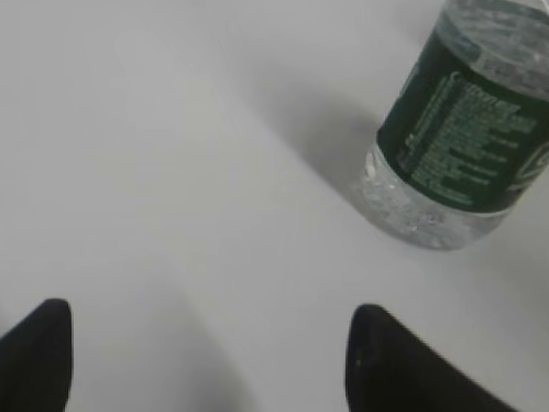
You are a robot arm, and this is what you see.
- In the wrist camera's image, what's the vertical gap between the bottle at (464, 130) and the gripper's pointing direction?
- 3.2 centimetres up
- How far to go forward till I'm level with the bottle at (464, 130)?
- ~5.4 centimetres
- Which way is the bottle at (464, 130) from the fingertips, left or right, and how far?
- 7.2 centimetres to the right
